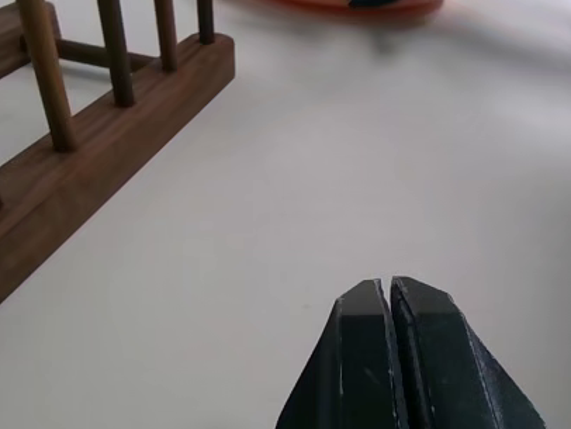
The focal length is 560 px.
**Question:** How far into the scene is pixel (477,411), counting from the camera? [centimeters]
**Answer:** The camera sees pixel (477,411) at a depth of 6.1 centimeters.

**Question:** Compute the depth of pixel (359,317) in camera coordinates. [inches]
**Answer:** The distance between the lens and pixel (359,317) is 3.1 inches.

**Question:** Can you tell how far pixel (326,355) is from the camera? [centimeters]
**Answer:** The camera sees pixel (326,355) at a depth of 7.3 centimeters.

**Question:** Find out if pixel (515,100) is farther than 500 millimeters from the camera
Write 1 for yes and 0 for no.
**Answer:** 0

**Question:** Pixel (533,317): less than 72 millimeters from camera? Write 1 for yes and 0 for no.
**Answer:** 0

